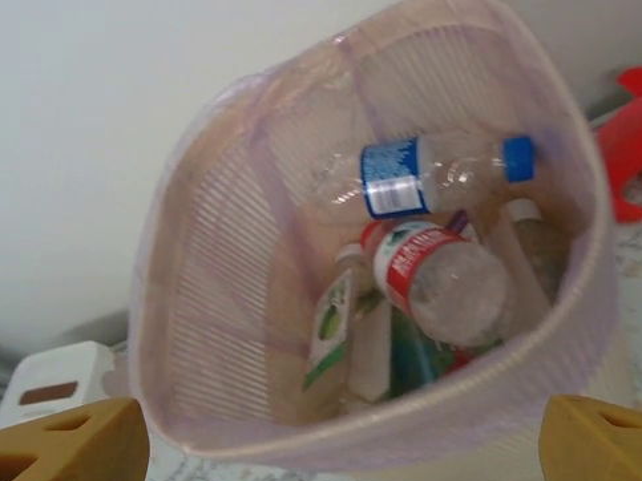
Find which of the spot at pixel (269, 358) and the spot at pixel (616, 444) lies farther from the camera. Reply in plain English.
Answer: The more distant is the spot at pixel (269, 358).
How much distance separates the camera from the spot at pixel (221, 346)? I need it in cm. Reply in plain English.
Answer: The spot at pixel (221, 346) sits about 33.7cm away.
From the camera, how far is the spot at pixel (467, 120)? I need it in cm. Reply in plain English.
Answer: It's 37.1cm away.
